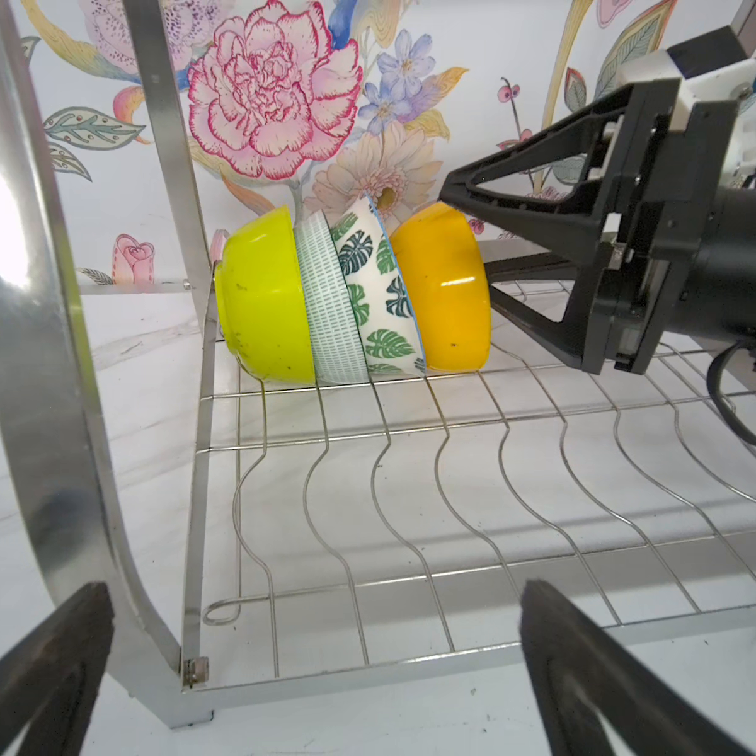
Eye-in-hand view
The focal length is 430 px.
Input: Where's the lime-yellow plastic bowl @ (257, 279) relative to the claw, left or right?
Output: left
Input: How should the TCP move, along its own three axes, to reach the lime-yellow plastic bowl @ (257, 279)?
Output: Left by 3.0 centimetres / up by 2.2 centimetres / forward by 17.4 centimetres.
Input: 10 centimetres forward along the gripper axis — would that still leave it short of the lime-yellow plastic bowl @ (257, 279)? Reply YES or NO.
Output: YES.
